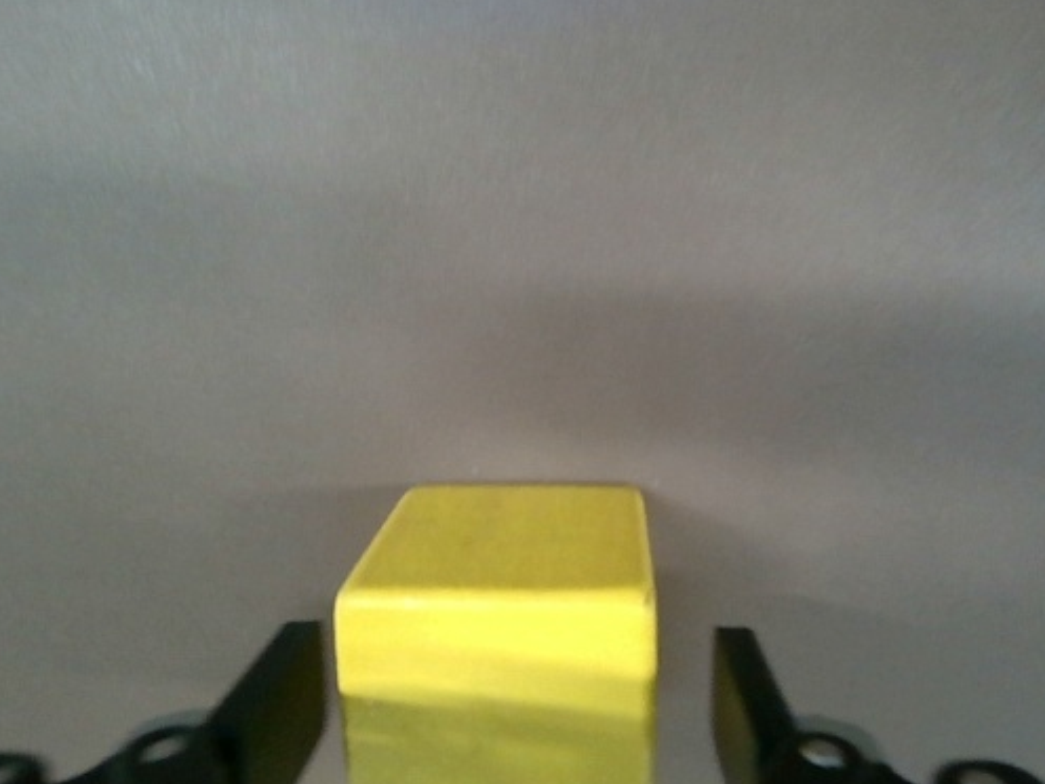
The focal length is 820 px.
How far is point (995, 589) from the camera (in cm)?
17.2
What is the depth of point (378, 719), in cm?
12.6
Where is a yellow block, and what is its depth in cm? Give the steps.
Location: (496, 614)
Opposite edges: (338, 675), (654, 675)
Apparent size = 654 - 338 = 316 px
Physical size ≈ 4.9 cm
Depth = focal length * physical size / apparent size = 820 * 4.9 / 316 = 12.7 cm
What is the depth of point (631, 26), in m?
0.153
